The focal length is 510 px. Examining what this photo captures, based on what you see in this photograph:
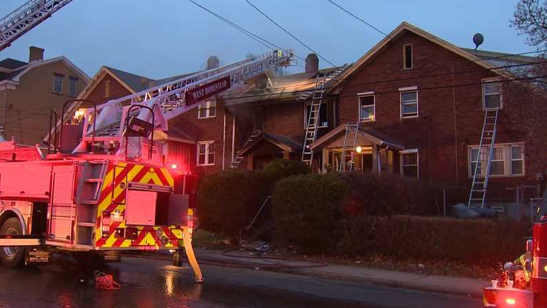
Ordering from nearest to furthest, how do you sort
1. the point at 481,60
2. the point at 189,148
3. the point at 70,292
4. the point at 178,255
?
the point at 70,292 → the point at 178,255 → the point at 481,60 → the point at 189,148

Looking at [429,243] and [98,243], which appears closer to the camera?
[98,243]

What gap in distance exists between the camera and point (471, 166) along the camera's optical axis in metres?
22.6

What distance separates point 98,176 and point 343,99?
18.7 metres

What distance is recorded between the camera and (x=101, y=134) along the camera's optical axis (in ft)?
42.1

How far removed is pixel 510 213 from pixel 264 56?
43.4 ft

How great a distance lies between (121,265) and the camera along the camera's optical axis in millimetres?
12531

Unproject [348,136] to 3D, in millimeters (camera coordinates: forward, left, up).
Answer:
(23701, -3489, 795)

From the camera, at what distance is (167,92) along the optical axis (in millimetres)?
17086

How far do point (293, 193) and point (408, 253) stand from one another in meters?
3.80

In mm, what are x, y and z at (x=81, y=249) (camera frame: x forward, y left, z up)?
(9130, 3423, -1703)

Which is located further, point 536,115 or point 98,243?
point 536,115

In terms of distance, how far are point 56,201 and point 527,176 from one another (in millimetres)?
18704

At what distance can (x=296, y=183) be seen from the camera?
1555 centimetres

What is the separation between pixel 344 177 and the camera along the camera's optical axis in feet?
51.6

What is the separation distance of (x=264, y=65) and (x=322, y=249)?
40.1 feet

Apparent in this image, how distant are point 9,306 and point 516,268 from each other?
7025 mm

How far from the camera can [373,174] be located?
16.2 metres

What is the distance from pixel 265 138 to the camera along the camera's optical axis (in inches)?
1037

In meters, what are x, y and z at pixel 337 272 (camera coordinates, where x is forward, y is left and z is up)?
(12.65, -1.59, -2.94)

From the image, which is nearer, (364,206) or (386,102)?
(364,206)

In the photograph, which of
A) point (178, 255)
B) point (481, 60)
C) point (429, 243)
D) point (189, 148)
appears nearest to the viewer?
point (178, 255)

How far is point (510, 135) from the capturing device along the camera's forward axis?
21.8 m
